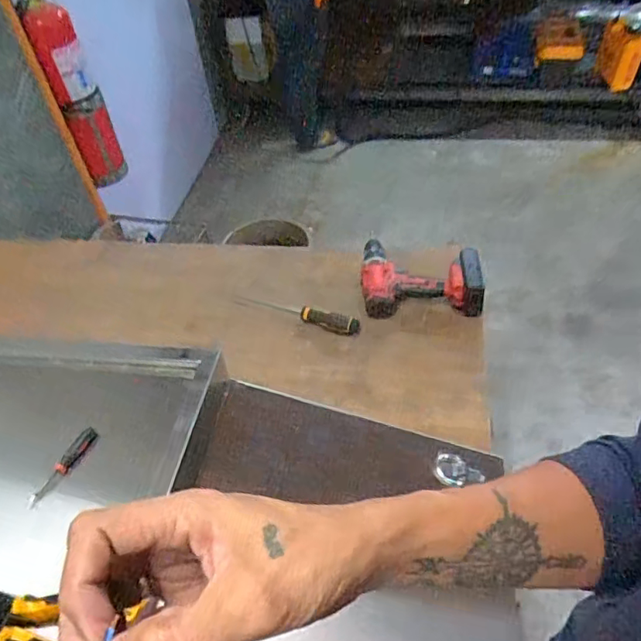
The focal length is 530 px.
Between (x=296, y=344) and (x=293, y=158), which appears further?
(x=293, y=158)

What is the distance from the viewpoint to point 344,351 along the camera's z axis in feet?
2.930

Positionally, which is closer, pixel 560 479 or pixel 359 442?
pixel 560 479

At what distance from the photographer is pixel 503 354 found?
5.522 ft

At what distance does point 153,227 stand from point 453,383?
1.052 m

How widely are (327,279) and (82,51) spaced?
3.570 feet

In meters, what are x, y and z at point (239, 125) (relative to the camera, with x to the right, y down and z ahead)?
(-0.254, -0.611, 1.670)

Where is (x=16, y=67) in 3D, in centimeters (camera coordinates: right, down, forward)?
(-72.8, -60.5, 127.5)

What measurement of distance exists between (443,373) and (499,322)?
0.998m

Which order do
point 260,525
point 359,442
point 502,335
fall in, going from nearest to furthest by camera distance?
point 260,525 → point 359,442 → point 502,335

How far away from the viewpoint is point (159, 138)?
5.669ft

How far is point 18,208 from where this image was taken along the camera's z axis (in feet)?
4.187

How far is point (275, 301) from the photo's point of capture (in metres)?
0.957

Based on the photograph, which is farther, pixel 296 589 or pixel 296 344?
pixel 296 344

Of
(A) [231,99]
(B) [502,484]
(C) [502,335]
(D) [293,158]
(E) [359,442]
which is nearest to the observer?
(B) [502,484]

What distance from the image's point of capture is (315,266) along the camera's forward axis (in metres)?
0.974

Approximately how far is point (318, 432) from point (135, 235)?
42.71 inches

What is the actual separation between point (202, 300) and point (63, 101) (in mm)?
941

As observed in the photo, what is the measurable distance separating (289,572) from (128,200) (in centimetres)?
179.2

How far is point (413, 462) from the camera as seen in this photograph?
0.600 meters

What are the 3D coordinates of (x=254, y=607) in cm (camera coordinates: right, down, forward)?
(-2.6, 11.2, 20.7)

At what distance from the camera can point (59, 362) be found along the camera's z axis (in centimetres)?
58.8

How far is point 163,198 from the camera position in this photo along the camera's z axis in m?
1.902
